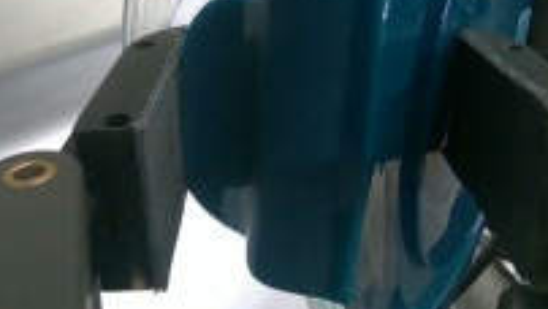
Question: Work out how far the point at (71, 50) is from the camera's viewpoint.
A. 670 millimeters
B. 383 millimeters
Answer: B. 383 millimeters

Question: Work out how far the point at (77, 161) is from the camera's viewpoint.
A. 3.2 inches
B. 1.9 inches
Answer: A. 3.2 inches

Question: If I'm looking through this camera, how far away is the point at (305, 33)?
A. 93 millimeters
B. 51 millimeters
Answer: A. 93 millimeters

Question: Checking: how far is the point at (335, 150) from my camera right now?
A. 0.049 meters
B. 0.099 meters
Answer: B. 0.099 meters

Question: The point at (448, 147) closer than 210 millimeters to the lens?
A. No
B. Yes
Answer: B. Yes

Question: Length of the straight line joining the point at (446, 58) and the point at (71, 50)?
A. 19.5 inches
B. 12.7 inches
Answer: B. 12.7 inches

